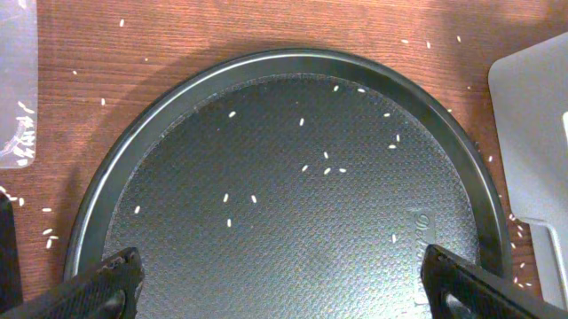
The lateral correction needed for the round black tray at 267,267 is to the left.
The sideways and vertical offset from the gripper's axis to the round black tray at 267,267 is 0.01 meters left and 0.11 meters down.
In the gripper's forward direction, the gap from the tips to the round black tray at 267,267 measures 0.10 meters.
